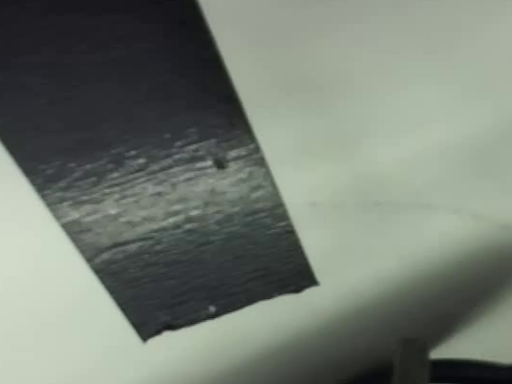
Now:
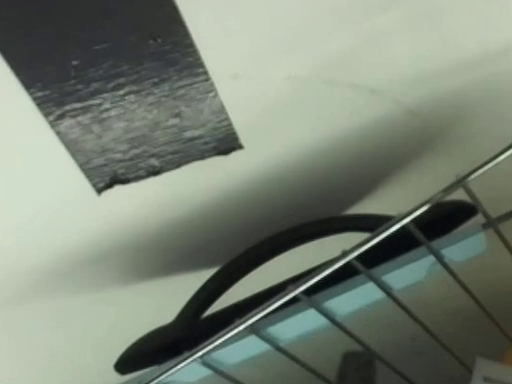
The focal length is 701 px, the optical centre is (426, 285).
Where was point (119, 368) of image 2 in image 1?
out of view
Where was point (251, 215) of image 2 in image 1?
[322, 358]
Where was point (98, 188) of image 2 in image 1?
[143, 335]
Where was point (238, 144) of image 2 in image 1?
[312, 280]
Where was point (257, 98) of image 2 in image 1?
[338, 228]
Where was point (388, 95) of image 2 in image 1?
[493, 219]
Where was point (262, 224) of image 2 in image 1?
[334, 368]
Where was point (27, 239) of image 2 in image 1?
out of view
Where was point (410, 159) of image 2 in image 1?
out of view
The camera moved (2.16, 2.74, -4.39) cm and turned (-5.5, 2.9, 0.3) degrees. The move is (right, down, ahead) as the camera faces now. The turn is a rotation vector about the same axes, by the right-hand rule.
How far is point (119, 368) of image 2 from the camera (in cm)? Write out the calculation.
Match in image 1: out of view, so can't triangulate
Depth by eye ≈ 24.2 cm
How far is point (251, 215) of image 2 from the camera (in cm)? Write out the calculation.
Match in image 1: (322, 358)
Lens distortion: small
Corrected for the turn = (322, 358) rotated by (5.5, -2.9, -0.3) degrees = (286, 291)
Shift in y = 291 − 215 = 76 px
Pixels from centre = 291 − 285 = 6 px
Depth = (focal length × move down − pixels from centre × move ahead) ÷ shift = (701 × 2.74 − 6 × (-4.39)) ÷ 76 = (1920.74 − (-26.34)) ÷ 76 = 1947.08 ÷ 76 = 25.6 cm
